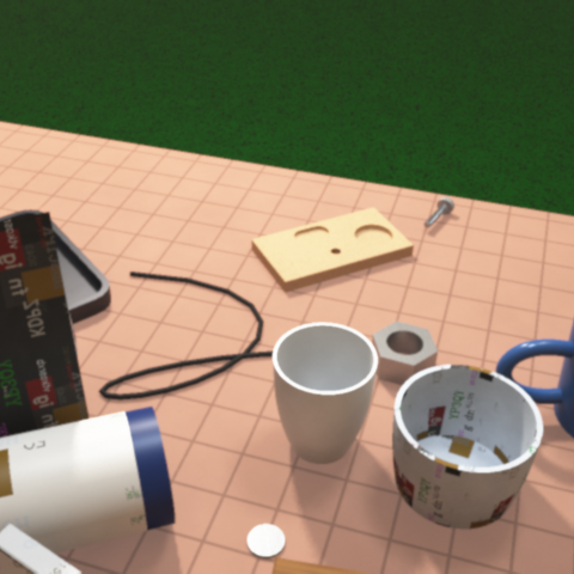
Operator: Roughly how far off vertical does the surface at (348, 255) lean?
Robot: 90°
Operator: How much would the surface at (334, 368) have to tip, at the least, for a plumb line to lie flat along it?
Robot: 7°
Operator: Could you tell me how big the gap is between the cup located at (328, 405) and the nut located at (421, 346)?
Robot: 0.04 m
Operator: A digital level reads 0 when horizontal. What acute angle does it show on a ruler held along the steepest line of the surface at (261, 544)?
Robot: 0°
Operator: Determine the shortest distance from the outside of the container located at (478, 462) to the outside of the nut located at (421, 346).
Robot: 0.04 m
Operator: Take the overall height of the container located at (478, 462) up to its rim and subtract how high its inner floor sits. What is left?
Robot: 0.05 m
